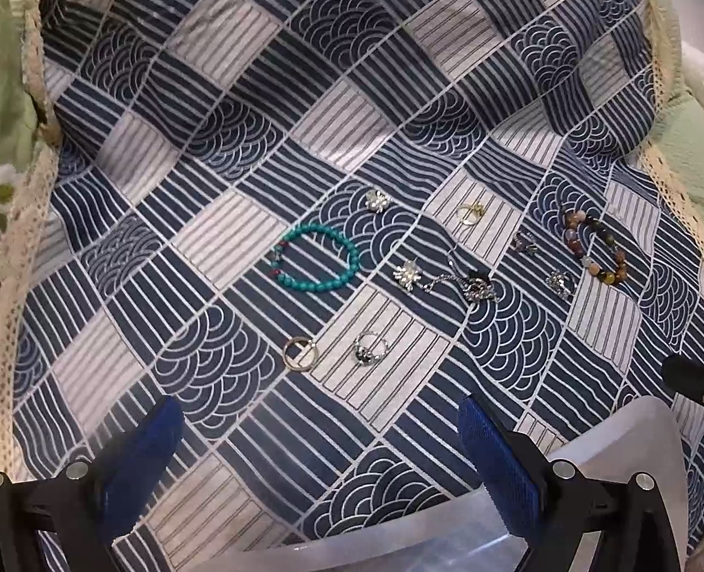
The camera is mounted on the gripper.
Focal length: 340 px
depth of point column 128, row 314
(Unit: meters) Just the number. 0.215
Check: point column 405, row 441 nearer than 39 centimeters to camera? Yes
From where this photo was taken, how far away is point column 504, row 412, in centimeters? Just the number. 19.5
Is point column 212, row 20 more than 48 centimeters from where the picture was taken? No
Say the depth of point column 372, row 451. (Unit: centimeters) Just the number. 18.2
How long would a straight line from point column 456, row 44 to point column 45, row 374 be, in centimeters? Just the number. 46.1
